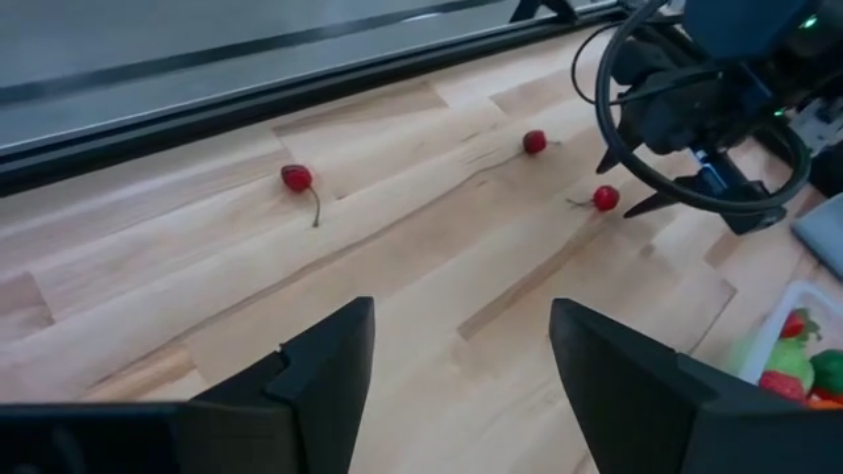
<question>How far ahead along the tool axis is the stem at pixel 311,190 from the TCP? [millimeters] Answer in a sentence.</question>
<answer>The fingertips would draw even with the stem at pixel 311,190 after a forward move of 226 millimeters.</answer>
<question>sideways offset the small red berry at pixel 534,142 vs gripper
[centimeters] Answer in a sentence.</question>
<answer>For the fingers to line up with the small red berry at pixel 534,142, the hand should shift 9.6 centimeters to the right.</answer>
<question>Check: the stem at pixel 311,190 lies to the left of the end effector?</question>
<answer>Yes.</answer>
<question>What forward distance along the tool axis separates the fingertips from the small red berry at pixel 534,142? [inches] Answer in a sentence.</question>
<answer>For the fingertips to be even with the small red berry at pixel 534,142, the arm must advance 13.0 inches.</answer>
